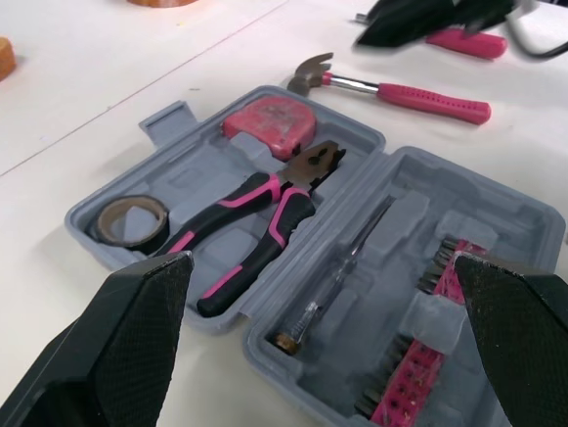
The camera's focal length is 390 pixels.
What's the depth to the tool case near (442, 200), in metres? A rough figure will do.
0.26 metres
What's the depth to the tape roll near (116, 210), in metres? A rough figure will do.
0.24 metres
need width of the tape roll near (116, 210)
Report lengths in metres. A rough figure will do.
0.04 metres
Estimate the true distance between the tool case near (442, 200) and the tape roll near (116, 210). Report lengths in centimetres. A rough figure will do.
21 centimetres
